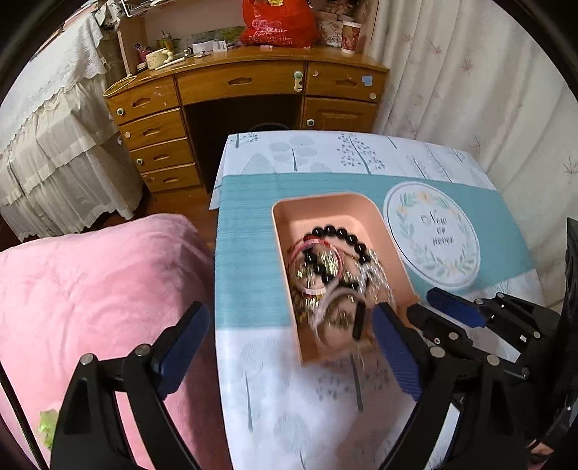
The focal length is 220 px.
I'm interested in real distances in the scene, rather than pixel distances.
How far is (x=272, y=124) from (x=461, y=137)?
2.967 ft

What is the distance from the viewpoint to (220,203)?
12.14 inches

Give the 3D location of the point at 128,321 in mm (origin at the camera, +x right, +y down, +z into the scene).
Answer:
(-312, 149, 335)

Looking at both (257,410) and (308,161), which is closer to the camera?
(257,410)

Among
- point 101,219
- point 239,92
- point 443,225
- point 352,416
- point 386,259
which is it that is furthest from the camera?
point 101,219

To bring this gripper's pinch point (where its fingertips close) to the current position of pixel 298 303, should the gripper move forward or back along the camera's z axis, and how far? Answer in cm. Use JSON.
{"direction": "forward", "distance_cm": 10.0}

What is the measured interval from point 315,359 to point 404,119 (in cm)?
87.9

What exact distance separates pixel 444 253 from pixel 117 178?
4.192 feet

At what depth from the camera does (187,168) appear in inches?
38.49

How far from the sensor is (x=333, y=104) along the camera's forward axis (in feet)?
2.571

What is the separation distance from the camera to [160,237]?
0.429 meters

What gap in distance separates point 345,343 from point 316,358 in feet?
0.119

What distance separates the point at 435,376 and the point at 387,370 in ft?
0.607

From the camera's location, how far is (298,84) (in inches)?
27.28

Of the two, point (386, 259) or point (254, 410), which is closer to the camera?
point (254, 410)

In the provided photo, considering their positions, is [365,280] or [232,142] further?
[232,142]

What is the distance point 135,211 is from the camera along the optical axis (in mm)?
1064

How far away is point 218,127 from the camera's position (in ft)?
3.434

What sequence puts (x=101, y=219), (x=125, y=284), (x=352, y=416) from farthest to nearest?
(x=101, y=219)
(x=125, y=284)
(x=352, y=416)

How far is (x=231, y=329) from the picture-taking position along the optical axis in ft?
0.732

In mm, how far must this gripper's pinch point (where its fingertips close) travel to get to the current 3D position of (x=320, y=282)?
116

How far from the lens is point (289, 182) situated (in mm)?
330

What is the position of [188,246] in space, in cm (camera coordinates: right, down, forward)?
(-23.4, 0.4, 48.8)

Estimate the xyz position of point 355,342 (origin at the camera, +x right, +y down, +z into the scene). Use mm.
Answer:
(71, 102, 211)

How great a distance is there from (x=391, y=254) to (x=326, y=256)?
3.01 inches

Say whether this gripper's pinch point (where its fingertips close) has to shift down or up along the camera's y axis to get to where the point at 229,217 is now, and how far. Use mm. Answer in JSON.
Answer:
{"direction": "up", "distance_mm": 72}

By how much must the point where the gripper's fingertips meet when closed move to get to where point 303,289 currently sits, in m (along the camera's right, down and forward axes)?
(0.017, 0.013, 0.105)
